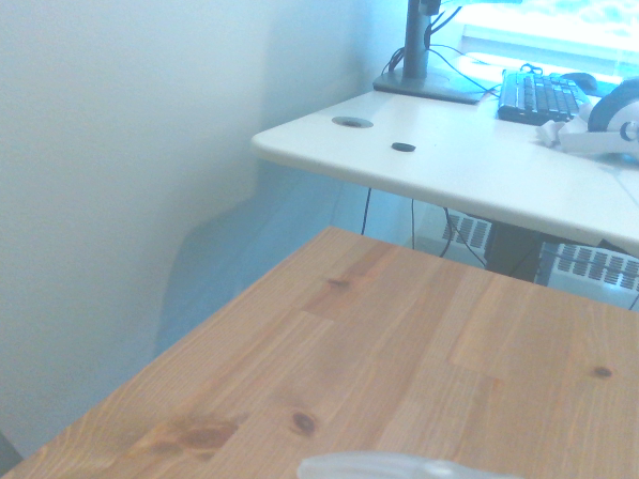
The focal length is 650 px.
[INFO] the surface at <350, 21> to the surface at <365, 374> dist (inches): 41.5
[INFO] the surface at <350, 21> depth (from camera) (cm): 137.0
